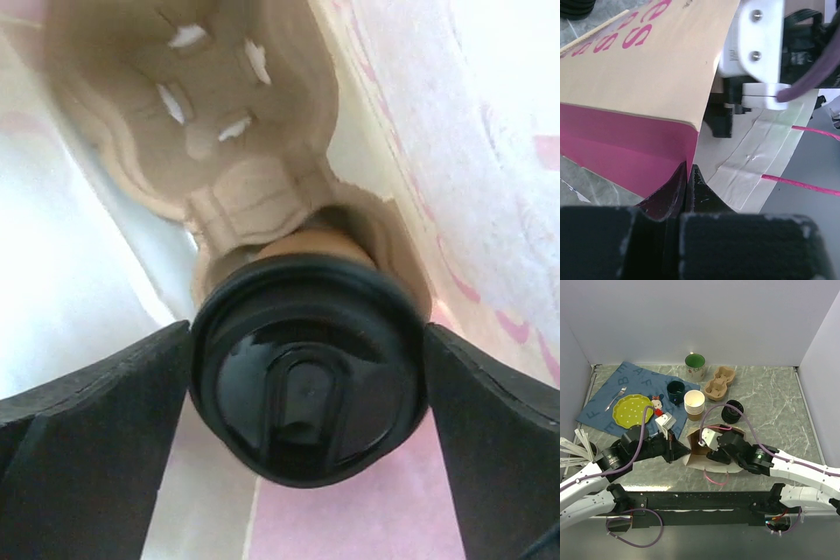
Question: Depth of the takeout coffee located at (307, 385) from the viewer?
A. 2.8 inches
B. 5.6 inches
Answer: B

Question: What's the z-distance of the spot at pixel (139, 353) from the camera?
A. 2.4 inches
B. 0.7 inches
C. 1.3 inches
D. 4.6 inches
Answer: D

Question: In terms of distance to the camera, which is greater: the spot at pixel (512, 388) or the spot at pixel (541, 490)?
A. the spot at pixel (541, 490)
B. the spot at pixel (512, 388)
Answer: B

